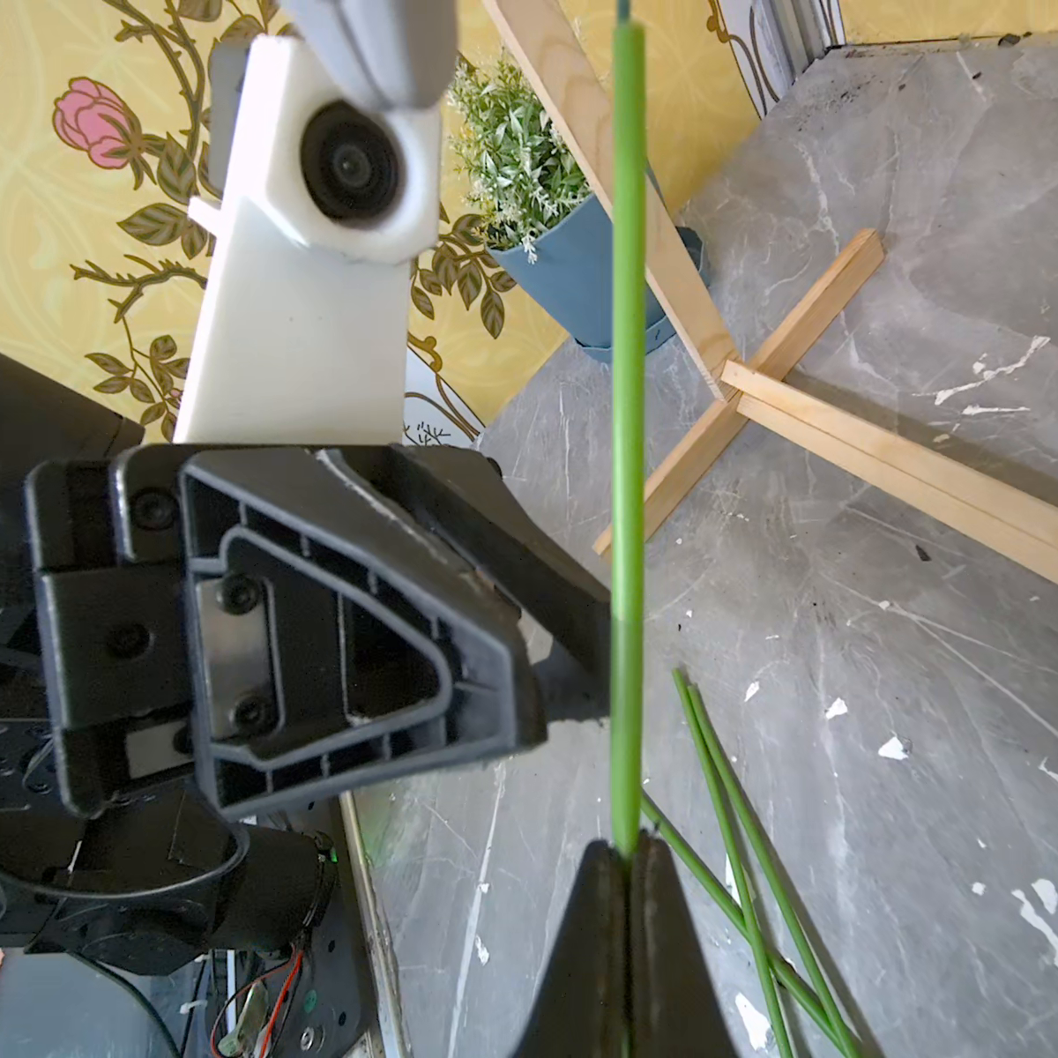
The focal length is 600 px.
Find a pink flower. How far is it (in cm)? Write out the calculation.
Location: (93, 119)
Edges: (81, 150), (119, 98)
Size in the image = sqrt((119 - 81)^2 + (150 - 98)^2) = 64 px
Real size ≈ 4.2 cm
Depth = focal length * real size / size in the image = 600 * 4.2 / 64 = 39.4 cm
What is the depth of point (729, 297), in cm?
47.2
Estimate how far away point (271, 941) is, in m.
0.360
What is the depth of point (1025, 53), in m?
0.429
